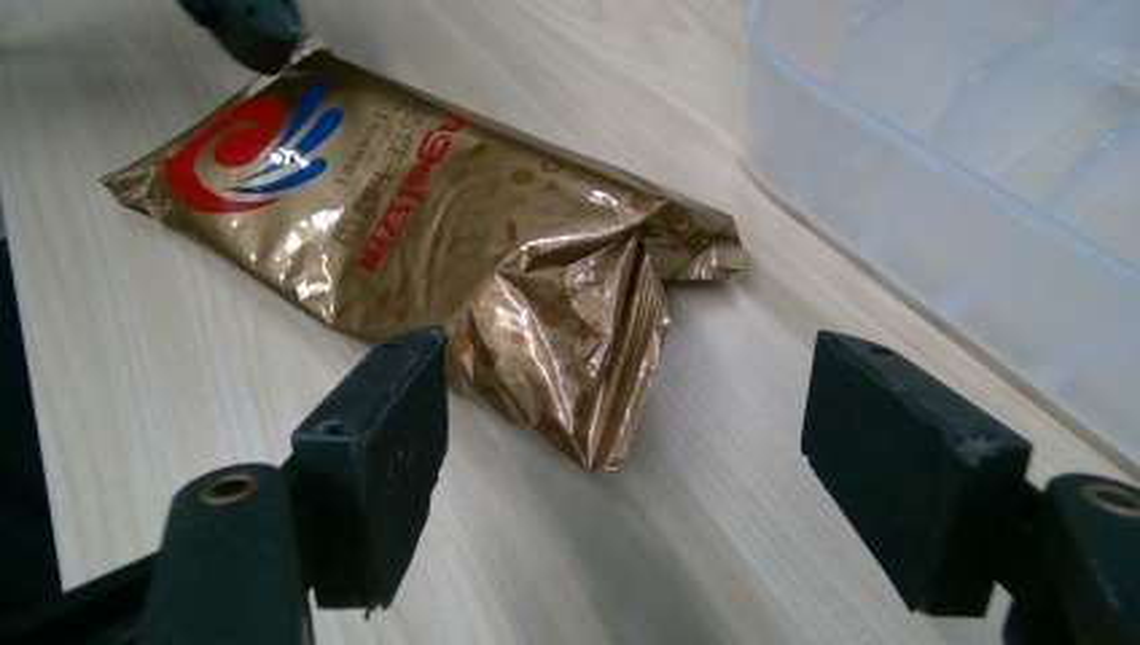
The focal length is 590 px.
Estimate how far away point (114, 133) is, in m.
0.240
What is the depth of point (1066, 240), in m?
0.109
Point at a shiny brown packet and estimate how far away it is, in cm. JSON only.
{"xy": [412, 219], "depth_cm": 16.1}
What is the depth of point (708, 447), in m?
0.147
